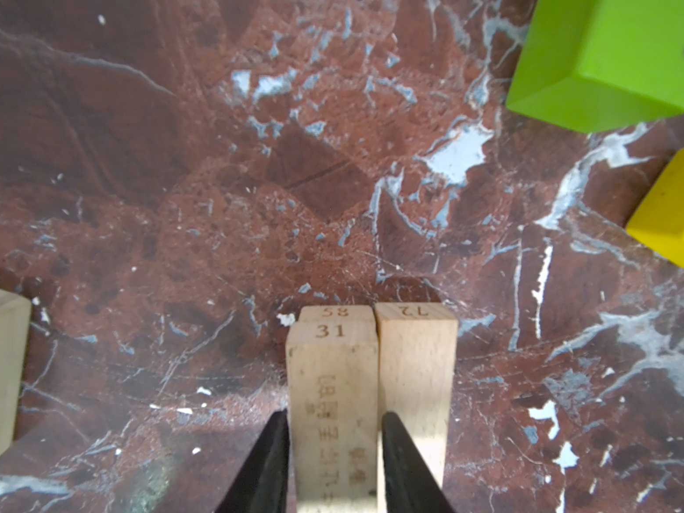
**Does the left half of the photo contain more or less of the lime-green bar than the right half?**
less

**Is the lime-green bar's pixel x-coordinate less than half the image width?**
no

